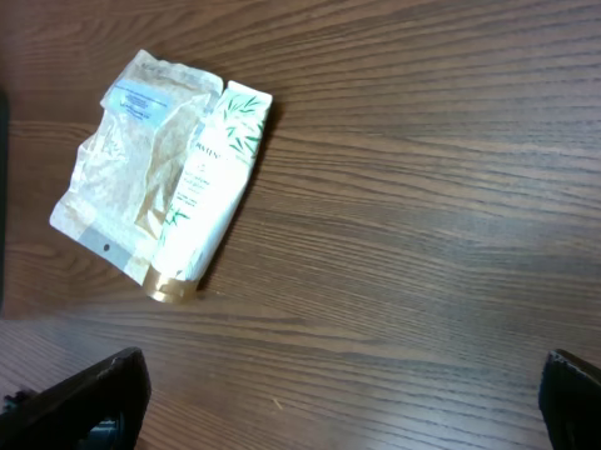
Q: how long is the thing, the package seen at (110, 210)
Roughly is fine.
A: 22 cm
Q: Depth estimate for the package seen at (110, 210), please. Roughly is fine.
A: 42 cm
